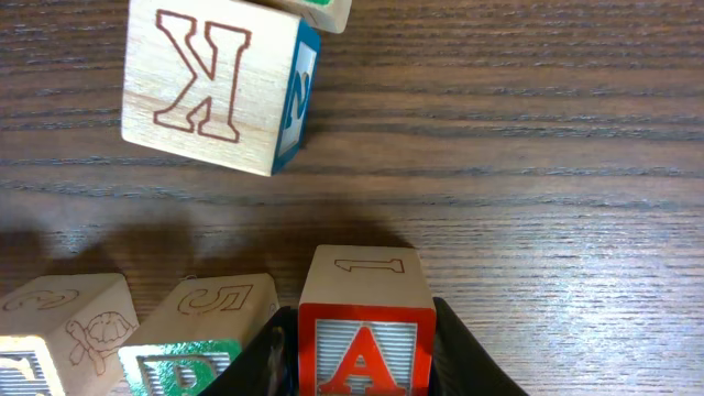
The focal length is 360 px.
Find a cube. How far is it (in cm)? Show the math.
Location: (367, 307)
Opposite edges: (299, 320), (435, 320)
Apparent span = 435 − 299 = 136 px
Actual span ≈ 2.8 cm
Distance from the camera = focal length × actual span / apparent span = 360 × 2.8 / 136 = 7.4 cm
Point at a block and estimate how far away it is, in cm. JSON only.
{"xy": [67, 314], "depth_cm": 9.3}
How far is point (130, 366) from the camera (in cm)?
8.4
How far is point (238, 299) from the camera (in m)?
0.10
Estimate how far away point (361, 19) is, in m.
0.09
